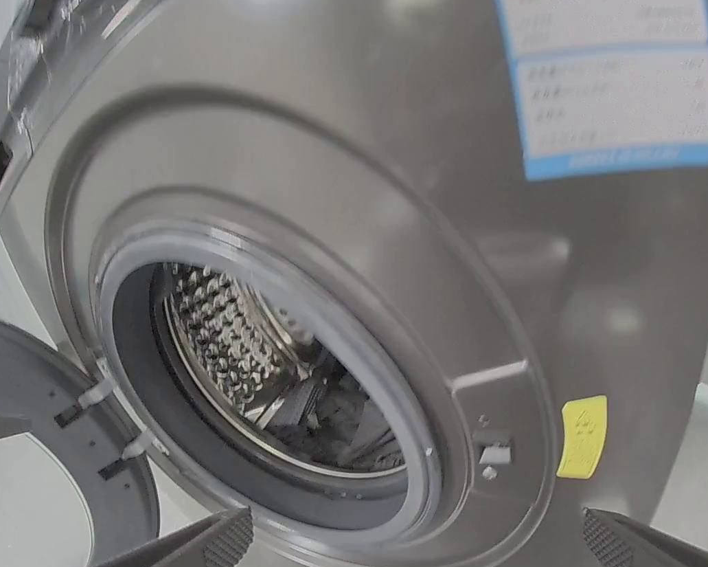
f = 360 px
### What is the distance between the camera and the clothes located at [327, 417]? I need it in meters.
Depth: 0.485 m.

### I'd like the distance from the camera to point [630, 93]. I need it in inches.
Around 3.3 in.

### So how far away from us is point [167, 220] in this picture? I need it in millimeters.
The camera is 200 mm from point [167, 220].

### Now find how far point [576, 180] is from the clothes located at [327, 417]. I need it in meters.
Around 0.457 m, point to point.

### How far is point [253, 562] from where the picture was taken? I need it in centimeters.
Its depth is about 47.7 cm.

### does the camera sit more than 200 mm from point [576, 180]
Nope.

